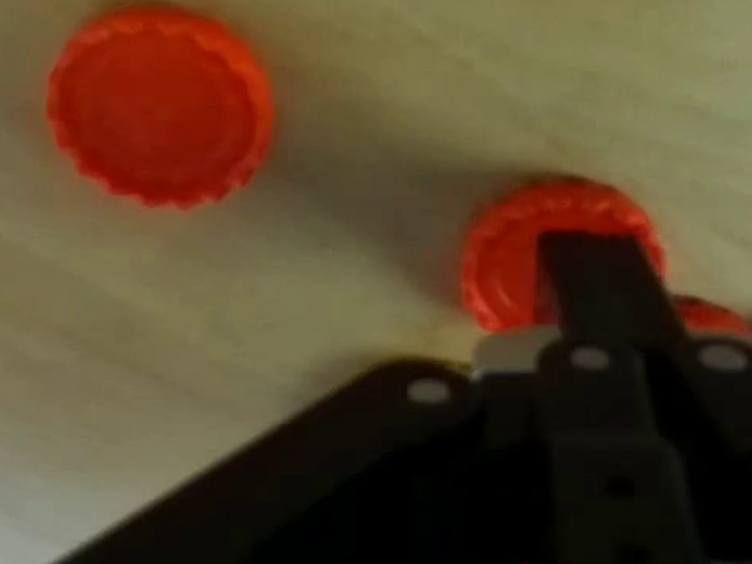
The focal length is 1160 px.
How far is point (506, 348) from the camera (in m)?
0.145
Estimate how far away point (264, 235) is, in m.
0.183
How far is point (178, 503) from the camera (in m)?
0.103
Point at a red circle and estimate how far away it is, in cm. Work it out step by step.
Pixel: (161, 109)
Endpoints: (55, 65), (266, 144)
Span in pixels = sqrt((266 - 55)^2 + (144 - 65)^2) = 225 px
Physical span ≈ 3.1 cm
Distance from the camera = focal length * physical span / span in pixels = 1160 * 3.1 / 225 = 16.0 cm
